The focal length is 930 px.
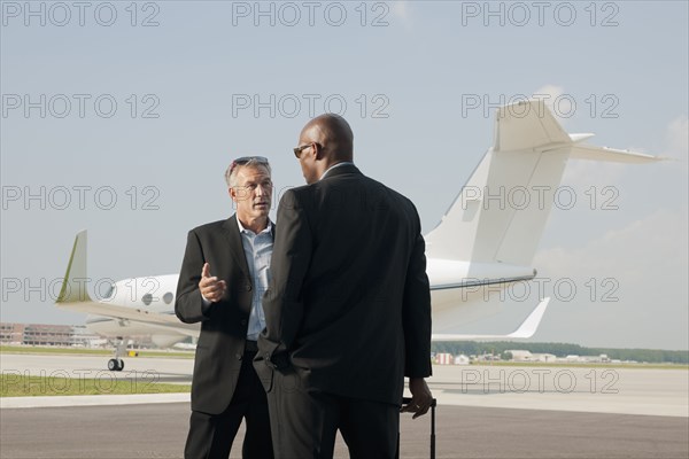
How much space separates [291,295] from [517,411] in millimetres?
14147

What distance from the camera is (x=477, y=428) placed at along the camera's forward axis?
12656 mm

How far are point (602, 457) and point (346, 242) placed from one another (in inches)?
277

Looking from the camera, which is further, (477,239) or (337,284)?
(477,239)

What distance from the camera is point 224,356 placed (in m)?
4.08

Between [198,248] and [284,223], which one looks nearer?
[284,223]

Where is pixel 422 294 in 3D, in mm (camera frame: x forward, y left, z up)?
(3479, -291, -244)

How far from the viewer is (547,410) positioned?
17000 millimetres

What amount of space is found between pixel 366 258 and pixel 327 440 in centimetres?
64

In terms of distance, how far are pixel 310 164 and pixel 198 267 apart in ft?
3.49

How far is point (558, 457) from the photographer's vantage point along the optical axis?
30.6ft

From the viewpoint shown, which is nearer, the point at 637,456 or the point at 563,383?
the point at 637,456

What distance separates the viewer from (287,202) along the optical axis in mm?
3199

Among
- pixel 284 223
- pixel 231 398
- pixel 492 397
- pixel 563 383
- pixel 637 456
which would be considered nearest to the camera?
pixel 284 223

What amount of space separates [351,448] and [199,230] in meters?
1.52

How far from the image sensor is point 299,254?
3.15 metres

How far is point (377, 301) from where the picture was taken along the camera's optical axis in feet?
10.7

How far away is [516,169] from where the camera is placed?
22875mm

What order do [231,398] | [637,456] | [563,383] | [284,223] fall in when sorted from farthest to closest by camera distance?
[563,383] → [637,456] → [231,398] → [284,223]

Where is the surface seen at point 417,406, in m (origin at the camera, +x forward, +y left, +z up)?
(3.54, -0.28, -0.68)

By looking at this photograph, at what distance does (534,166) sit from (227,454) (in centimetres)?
1942

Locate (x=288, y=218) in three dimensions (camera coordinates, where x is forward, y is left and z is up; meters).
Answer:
(3.19, 0.19, 0.04)

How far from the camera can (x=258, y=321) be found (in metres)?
4.09
